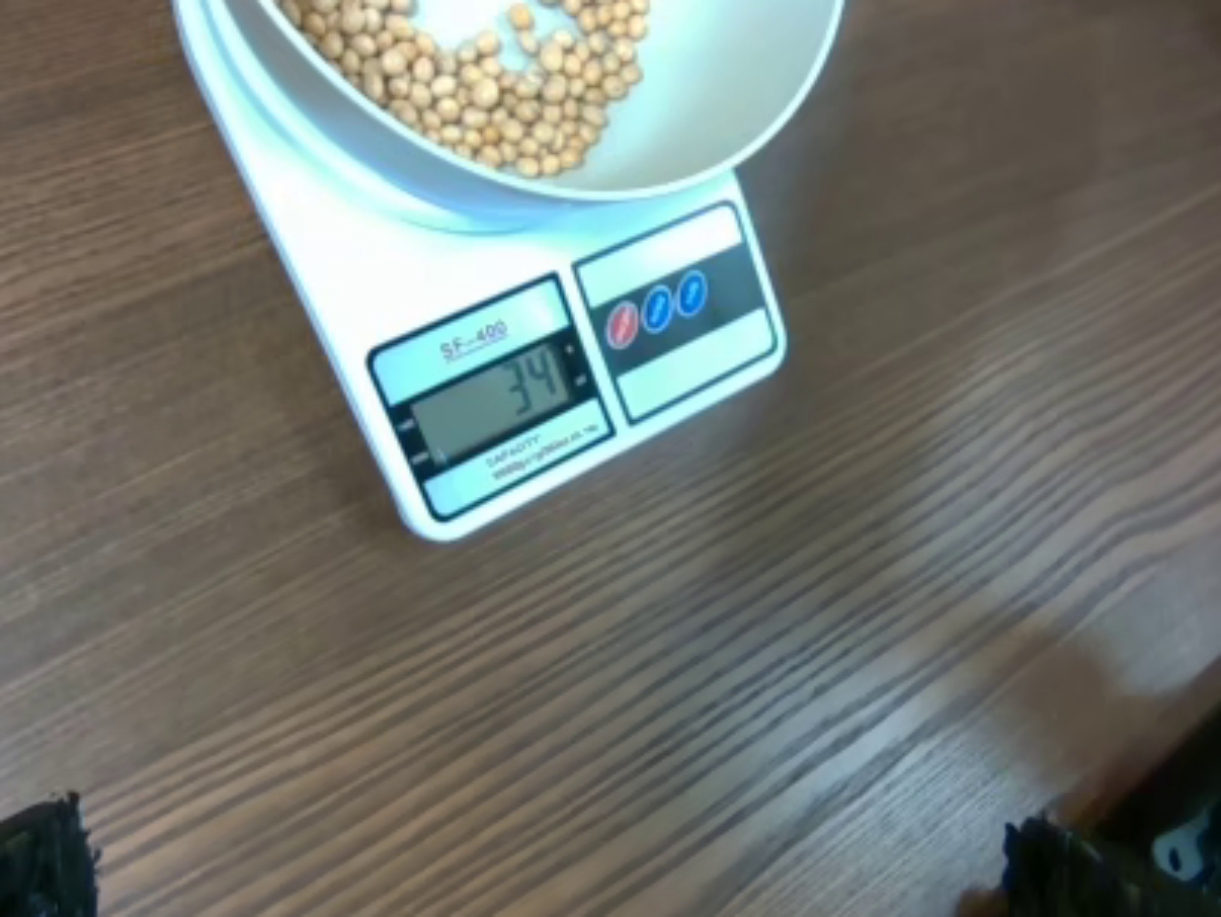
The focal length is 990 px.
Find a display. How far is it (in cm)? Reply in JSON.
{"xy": [499, 402], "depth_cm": 29.8}
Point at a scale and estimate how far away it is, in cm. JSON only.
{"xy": [533, 335], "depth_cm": 30.1}
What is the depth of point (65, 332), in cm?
26.6
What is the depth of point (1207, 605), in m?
0.47
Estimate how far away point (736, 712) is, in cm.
35.4
